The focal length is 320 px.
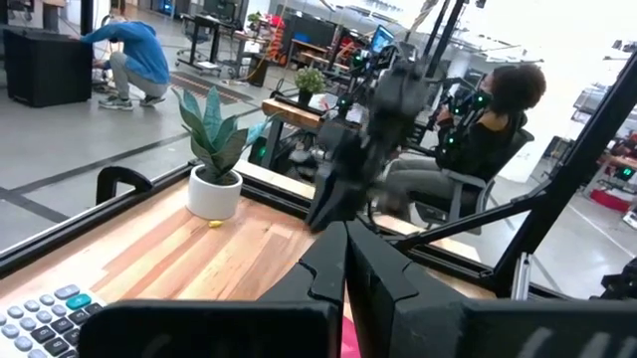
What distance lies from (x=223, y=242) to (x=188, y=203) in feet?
0.404

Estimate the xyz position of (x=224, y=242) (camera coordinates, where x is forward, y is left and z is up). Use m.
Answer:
(0.590, 0.176, -0.111)

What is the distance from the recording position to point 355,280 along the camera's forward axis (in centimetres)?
8.8

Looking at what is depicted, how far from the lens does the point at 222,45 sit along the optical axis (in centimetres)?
521.5

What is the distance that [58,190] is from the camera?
6.336ft

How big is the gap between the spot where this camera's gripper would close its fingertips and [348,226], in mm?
11

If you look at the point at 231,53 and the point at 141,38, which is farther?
the point at 231,53

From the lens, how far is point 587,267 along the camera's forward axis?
3109mm

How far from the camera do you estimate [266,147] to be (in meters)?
2.018

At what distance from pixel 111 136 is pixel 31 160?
2.286 feet

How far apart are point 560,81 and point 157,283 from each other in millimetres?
5085

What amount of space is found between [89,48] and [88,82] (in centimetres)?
32.5

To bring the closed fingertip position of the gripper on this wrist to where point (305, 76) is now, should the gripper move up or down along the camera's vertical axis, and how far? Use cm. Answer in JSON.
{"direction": "up", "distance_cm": 65.7}

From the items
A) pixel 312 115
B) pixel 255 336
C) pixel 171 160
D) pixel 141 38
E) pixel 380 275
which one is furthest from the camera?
pixel 141 38

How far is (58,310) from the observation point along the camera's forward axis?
36.1 cm

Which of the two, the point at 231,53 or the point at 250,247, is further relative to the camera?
the point at 231,53

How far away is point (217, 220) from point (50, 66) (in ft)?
10.546

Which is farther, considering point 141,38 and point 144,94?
point 144,94

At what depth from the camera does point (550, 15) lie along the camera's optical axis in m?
3.934

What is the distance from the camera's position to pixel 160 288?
454mm

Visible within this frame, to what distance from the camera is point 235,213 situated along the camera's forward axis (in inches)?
27.07

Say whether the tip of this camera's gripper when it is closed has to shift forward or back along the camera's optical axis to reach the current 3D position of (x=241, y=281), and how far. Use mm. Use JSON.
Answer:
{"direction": "forward", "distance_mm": 406}

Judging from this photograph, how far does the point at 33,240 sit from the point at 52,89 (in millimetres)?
3270

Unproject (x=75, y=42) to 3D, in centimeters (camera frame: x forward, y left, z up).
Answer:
(292.0, 224.9, 127.9)

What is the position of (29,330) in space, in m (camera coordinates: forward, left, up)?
(0.331, 0.301, -0.154)

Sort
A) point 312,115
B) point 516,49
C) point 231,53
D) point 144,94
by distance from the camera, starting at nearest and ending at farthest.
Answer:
point 312,115
point 144,94
point 516,49
point 231,53

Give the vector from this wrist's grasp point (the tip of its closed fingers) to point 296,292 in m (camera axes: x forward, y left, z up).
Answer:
(-0.049, 0.015, -0.002)
